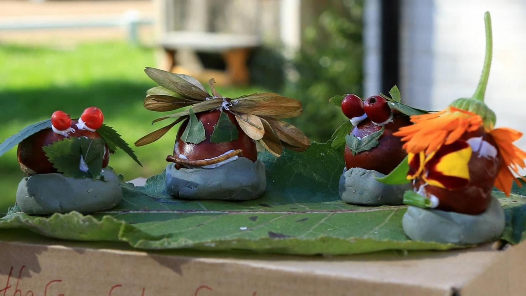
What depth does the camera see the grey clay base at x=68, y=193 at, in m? 0.334 meters
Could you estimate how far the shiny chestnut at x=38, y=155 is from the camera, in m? 0.335 meters
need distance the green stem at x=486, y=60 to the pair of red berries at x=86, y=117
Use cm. 14.4 centimeters
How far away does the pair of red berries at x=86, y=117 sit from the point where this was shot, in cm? 34.0 centimeters
